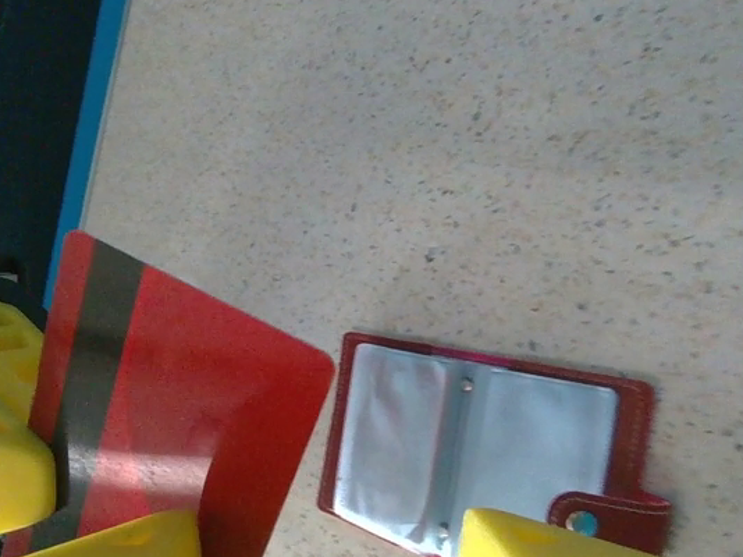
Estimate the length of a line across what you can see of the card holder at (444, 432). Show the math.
Actual size: about 15.7 cm
Edge pixels: (330, 438), (639, 486)
Size in pixels = sqrt((639 - 330)^2 + (486 - 438)^2) = 313 px
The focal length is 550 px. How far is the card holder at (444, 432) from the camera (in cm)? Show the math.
Distance from the camera = focal length * actual size / size in pixels = 550 * 15.7 / 313 = 27.6 cm
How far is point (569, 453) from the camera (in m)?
0.22
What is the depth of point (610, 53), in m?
0.23
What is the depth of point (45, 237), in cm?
70.4
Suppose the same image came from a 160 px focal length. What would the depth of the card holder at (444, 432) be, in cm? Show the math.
Distance from the camera = focal length * actual size / size in pixels = 160 * 15.7 / 313 = 8.0 cm
